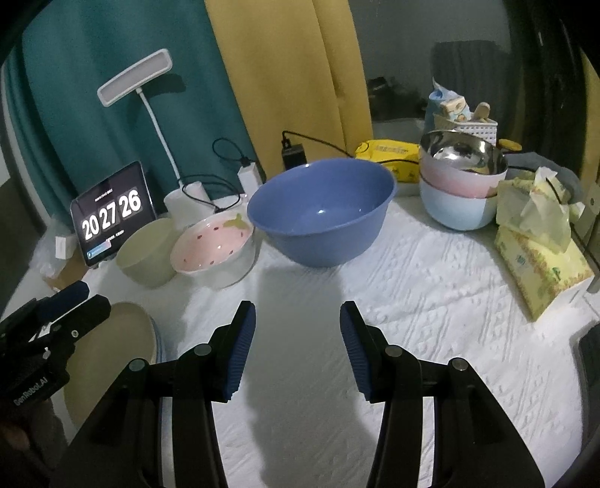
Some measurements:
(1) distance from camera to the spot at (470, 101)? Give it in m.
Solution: 0.533 metres
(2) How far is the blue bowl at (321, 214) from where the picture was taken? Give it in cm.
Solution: 32.2 centimetres
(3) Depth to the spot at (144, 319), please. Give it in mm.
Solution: 223 millimetres
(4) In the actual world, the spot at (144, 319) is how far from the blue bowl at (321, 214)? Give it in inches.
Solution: 10.7 inches
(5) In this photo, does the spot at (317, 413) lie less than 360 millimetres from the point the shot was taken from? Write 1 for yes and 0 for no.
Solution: 1
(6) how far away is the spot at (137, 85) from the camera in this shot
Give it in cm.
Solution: 25.2 centimetres
